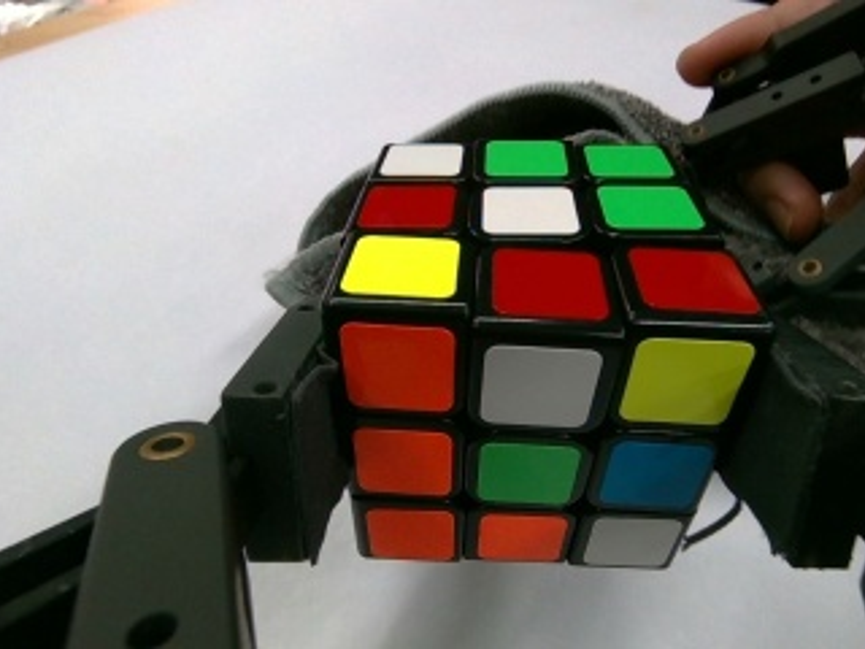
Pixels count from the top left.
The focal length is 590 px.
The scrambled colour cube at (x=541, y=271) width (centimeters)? 5.5 centimeters.
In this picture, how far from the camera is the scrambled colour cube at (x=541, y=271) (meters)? 0.078 meters.
